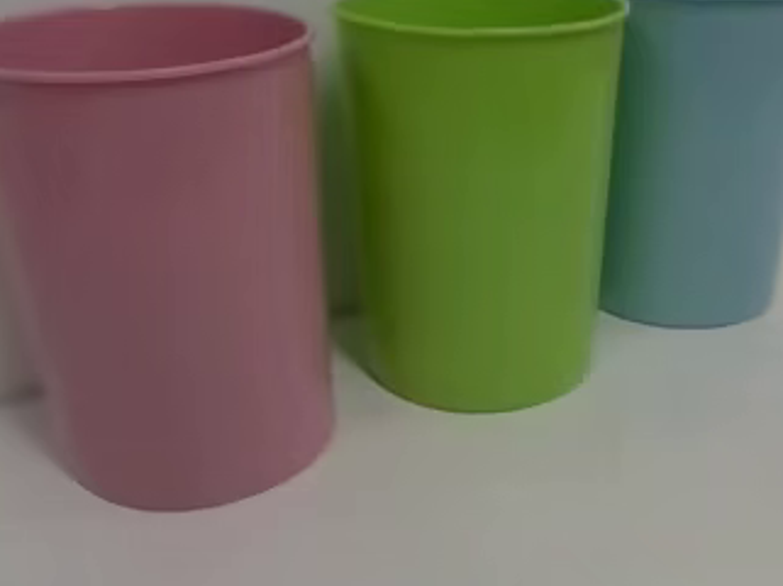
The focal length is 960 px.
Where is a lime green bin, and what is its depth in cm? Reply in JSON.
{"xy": [481, 155], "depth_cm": 49.2}
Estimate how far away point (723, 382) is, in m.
0.61
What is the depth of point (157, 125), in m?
0.39
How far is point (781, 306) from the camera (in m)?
0.70
